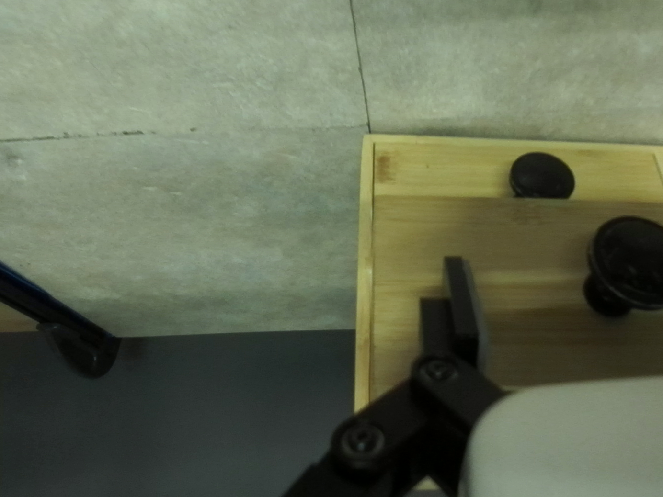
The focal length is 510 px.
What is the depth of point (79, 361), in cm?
49.8
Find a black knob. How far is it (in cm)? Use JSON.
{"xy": [542, 178], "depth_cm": 24.0}
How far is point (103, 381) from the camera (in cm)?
56.6
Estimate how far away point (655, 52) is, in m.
0.237
